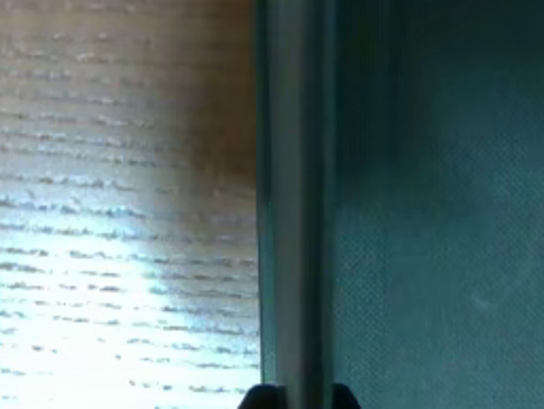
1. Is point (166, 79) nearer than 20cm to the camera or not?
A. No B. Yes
B.
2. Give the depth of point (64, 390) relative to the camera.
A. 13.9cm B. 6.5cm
A.
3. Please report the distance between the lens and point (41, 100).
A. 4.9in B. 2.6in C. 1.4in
A.
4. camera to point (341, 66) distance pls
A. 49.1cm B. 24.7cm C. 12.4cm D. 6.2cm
C.
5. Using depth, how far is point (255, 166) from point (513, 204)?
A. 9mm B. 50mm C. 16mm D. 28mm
B.
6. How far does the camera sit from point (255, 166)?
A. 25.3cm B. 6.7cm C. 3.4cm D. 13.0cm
D.
